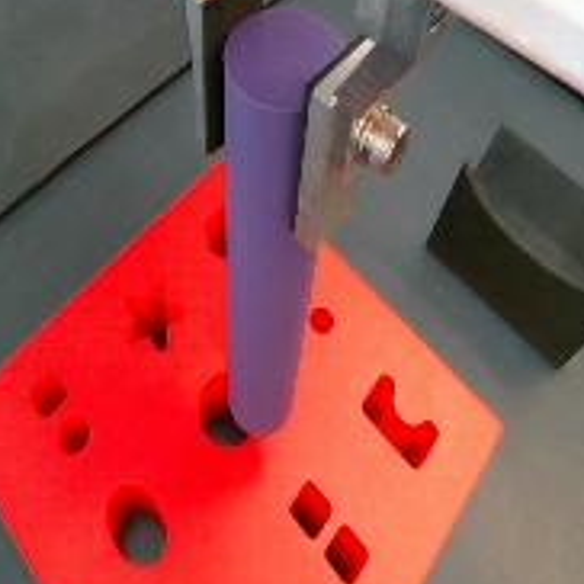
Depth difference? the surface at (470, 258) vs. the surface at (149, 531). Use inches. 3.8
The surface at (117, 165) or the surface at (24, 322), which one's closer? surface at (24, 322)
What's the distance from my viewpoint to the surface at (17, 498) (inches)? 9.9
how far the surface at (210, 572) from the surface at (149, 531)
Use inches. 2.6
